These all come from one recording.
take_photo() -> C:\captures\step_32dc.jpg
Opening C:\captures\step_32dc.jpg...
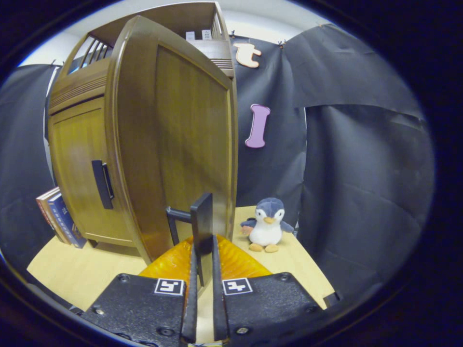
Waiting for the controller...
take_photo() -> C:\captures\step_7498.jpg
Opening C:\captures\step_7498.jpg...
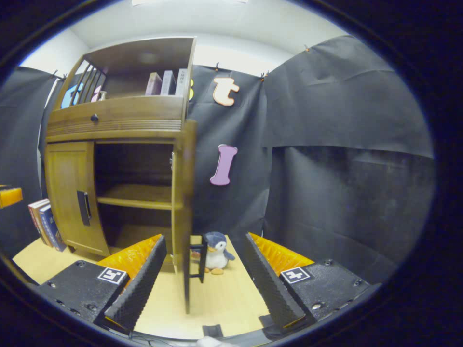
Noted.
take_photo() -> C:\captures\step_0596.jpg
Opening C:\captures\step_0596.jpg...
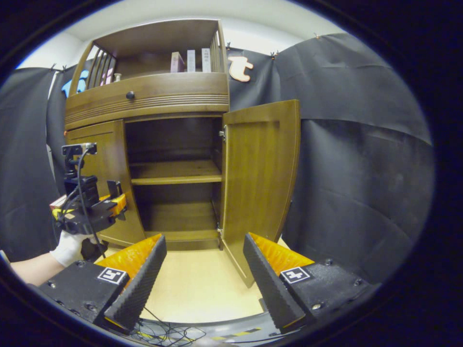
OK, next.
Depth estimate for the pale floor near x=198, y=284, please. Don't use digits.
thirty-nine centimetres
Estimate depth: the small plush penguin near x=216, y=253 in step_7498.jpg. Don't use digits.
fifty-four centimetres
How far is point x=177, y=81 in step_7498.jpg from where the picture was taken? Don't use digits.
fifty-six centimetres
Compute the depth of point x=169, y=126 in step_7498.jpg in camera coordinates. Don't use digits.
thirty-eight centimetres
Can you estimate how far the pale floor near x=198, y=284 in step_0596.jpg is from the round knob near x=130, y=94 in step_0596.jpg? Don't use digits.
seventy-one centimetres
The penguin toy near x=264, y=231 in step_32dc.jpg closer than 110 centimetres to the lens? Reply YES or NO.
YES
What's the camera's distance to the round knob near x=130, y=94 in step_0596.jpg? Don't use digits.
thirty centimetres
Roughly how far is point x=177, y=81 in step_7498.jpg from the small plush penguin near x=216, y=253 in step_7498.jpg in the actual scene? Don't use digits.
eighty-seven centimetres
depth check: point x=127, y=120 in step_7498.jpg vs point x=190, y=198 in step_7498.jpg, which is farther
point x=127, y=120 in step_7498.jpg
